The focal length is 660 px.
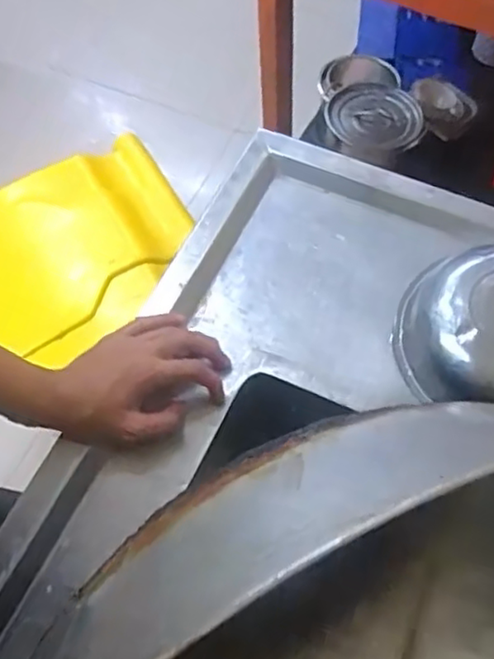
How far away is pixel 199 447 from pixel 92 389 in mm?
109

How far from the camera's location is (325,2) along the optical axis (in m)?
1.695

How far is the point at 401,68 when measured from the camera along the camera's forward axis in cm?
173.5

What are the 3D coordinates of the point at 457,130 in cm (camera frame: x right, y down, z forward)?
(51.4, -49.0, 154.0)

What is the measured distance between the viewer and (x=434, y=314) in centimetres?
60.3

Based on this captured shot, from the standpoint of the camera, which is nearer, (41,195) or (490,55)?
(41,195)

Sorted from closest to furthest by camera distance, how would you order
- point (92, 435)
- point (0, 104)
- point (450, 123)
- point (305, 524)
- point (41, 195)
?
point (305, 524)
point (92, 435)
point (41, 195)
point (450, 123)
point (0, 104)

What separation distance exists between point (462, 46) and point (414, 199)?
122.3cm

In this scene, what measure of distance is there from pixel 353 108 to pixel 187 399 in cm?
107.0

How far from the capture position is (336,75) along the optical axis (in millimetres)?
1536

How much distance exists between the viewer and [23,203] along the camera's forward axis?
1085mm

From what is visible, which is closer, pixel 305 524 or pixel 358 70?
pixel 305 524

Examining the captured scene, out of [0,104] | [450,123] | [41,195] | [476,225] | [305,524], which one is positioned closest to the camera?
[305,524]

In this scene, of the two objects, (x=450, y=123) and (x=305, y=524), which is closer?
(x=305, y=524)

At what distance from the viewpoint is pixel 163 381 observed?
579 millimetres

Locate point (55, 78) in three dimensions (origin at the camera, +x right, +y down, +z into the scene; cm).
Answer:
(-58.3, -77.9, 201.6)

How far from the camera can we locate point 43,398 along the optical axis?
55.0cm

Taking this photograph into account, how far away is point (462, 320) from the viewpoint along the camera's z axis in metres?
0.574

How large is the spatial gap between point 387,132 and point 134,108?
0.870 metres

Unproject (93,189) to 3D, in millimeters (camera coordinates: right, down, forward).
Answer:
(-245, -230, 1069)

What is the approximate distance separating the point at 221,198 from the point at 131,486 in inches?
11.99

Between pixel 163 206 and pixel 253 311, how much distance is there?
48.0cm

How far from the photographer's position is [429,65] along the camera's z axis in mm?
1755
